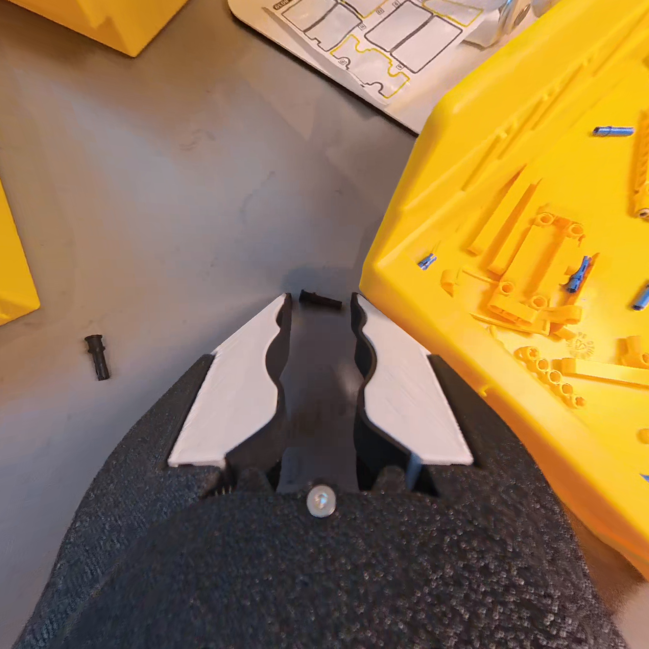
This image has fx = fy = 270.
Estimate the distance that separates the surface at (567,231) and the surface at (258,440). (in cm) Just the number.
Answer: 19
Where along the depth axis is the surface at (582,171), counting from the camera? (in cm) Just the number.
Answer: 17
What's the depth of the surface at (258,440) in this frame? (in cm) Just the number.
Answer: 7
